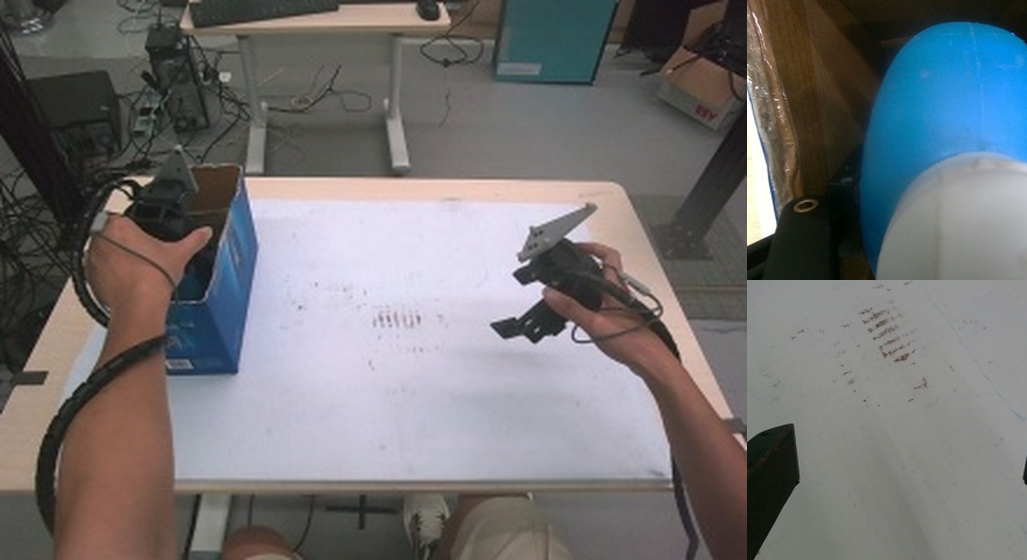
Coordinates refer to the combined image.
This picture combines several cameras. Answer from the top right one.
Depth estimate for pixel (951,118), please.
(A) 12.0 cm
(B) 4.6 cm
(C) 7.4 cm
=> C
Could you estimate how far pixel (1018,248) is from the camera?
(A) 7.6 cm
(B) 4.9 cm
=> B
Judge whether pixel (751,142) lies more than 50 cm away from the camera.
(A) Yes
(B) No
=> B
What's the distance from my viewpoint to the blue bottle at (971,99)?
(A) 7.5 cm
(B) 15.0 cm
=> A
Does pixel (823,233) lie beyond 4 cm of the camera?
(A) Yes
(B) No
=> A
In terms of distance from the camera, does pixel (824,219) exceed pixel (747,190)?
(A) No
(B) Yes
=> A
